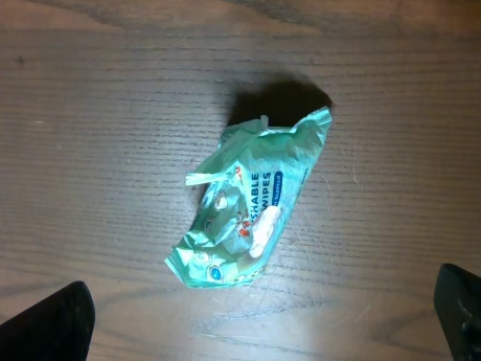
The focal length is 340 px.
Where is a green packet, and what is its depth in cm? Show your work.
Pixel: (254, 172)
Endpoints: (197, 168), (290, 212)
Size in pixels = sqrt((290 - 197)^2 + (212 - 168)^2) = 103 px
Actual size ≈ 5.3 cm
Depth = focal length * actual size / size in pixels = 340 * 5.3 / 103 = 17.5 cm
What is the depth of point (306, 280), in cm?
24.1
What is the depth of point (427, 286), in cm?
23.3
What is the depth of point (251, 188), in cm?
16.5
